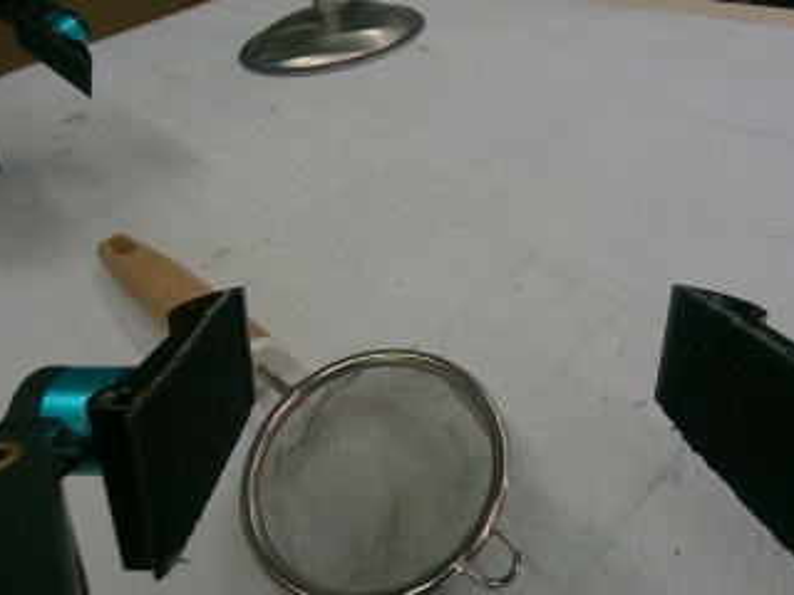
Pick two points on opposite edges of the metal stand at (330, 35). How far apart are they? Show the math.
Real span ≈ 14.1 cm
Edges: (247, 43), (420, 27)
Span in pixels = sqrt((420 - 247)^2 + (43 - 27)^2) = 174 px
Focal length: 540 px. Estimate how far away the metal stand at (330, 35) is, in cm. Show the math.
Depth = focal length * real span / span in pixels = 540 * 14.1 / 174 = 43.8 cm
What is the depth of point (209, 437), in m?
0.083
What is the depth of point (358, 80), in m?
0.356
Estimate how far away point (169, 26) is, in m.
0.530
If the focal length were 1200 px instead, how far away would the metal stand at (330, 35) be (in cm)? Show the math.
Depth = focal length * real span / span in pixels = 1200 * 14.1 / 174 = 97.2 cm
